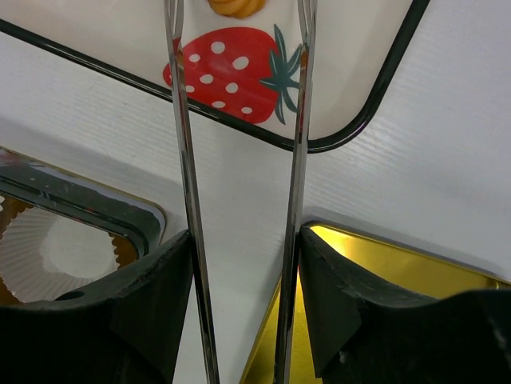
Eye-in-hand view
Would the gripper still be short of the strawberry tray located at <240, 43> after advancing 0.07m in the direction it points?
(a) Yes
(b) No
a

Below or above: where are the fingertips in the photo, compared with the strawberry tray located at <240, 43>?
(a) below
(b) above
a

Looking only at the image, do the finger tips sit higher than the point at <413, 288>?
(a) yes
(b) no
a

